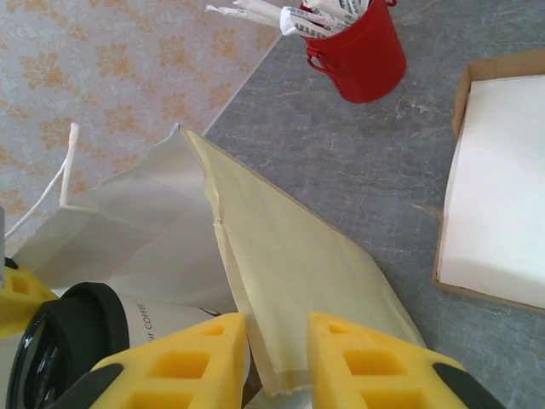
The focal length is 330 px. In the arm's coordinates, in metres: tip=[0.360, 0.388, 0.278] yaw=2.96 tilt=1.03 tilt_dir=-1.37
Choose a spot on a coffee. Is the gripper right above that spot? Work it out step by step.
Coffee: at (68, 341)
Spot straight below the gripper: (277, 327)
Offset right in the picture: about -0.111 m
Offset up in the picture: about -0.001 m
Picture right, in the arm's axes = (cos(yaw), sin(yaw)) = (cos(2.96), sin(2.96)) = (-0.984, 0.181)
Picture up, in the arm's axes = (-sin(yaw), cos(yaw)) = (-0.181, -0.984)
Move = offset right * picture right + offset up * picture up = -0.111 * (-0.984, 0.181) + (-0.001) * (-0.181, -0.984) = (0.109, -0.019) m
New position = tip + move = (0.360, 0.388) + (0.109, -0.019) = (0.469, 0.369) m
Distance to move = sqrt(0.109^2 + (-0.019)^2) = 0.111 m
Lined up (within 0.02 m)? 0.111 >= 0.02, so no
